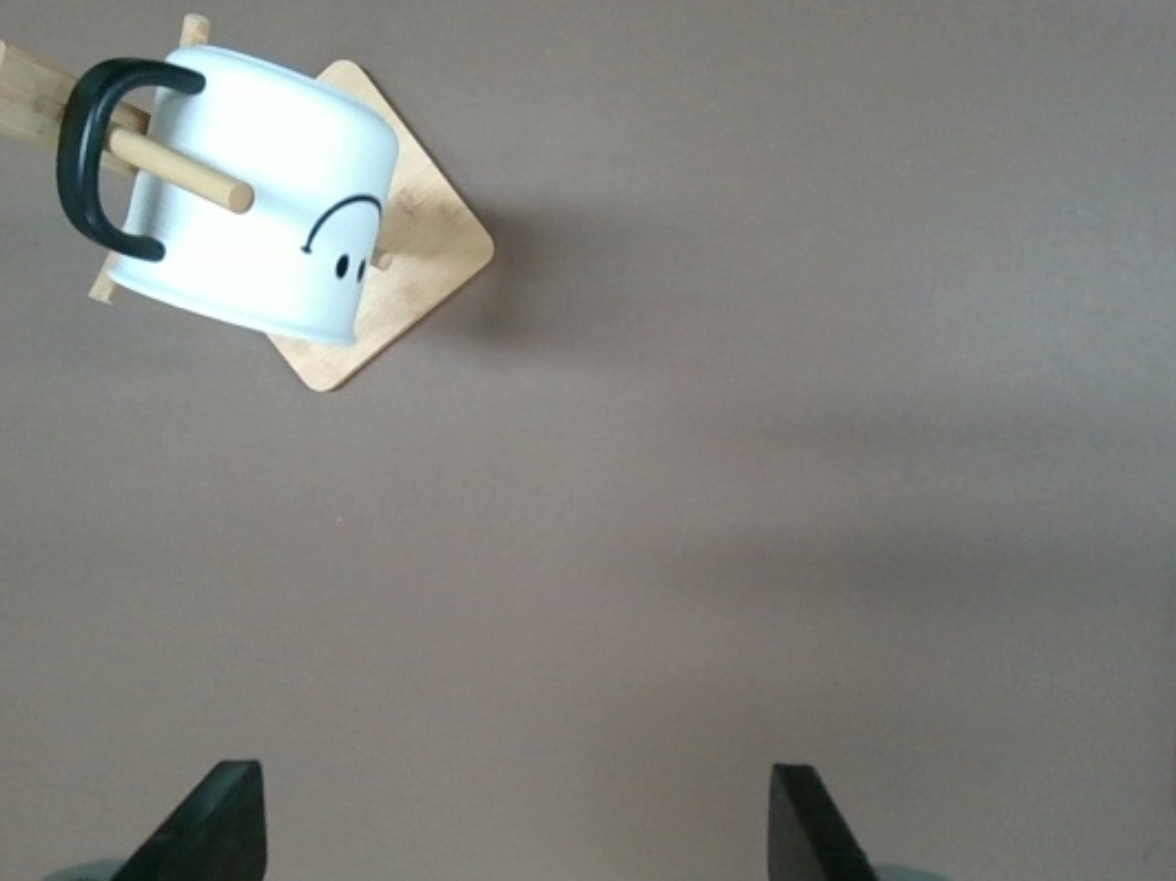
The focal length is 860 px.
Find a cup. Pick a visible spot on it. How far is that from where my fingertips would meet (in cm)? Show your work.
Where the fingertips would meet: pixel (517, 809), depth ≈ 16.4 cm
Cup: pixel (277, 266), depth ≈ 29.7 cm
Forward = object depth − fingertip depth = 29.7 − 16.4 = 13.3 cm
Right of the fingertips ≈ -9.2 cm
Down from the fingertips ≈ -13.8 cm
Distance = √(forward² + right² + down²) = √(13.3² + (-9.2)² + (-13.8)²) = 21.3 cm
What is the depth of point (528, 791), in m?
0.63
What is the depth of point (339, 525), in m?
0.61
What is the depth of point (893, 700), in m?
0.61
